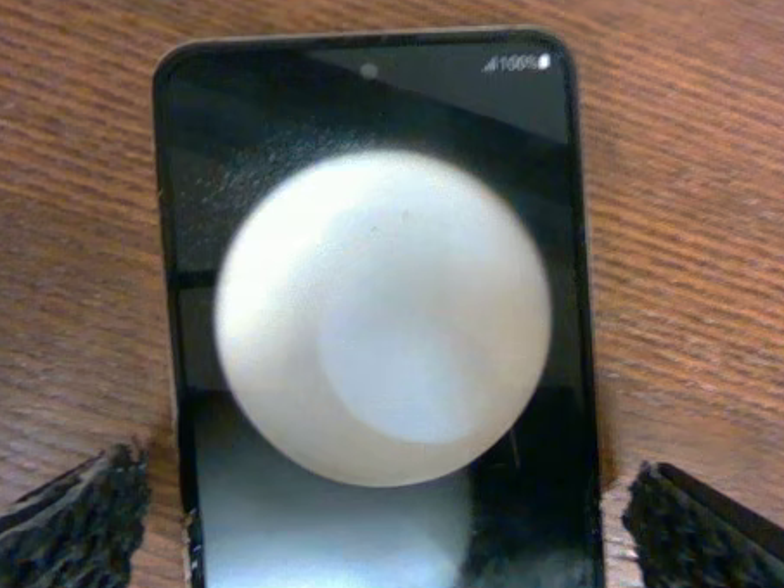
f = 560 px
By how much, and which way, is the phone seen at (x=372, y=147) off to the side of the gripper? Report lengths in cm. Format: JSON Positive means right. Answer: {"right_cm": -0.4}
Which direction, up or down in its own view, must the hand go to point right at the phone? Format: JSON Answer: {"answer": "up"}
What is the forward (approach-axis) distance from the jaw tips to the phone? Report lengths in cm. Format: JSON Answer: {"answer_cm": 2.7}
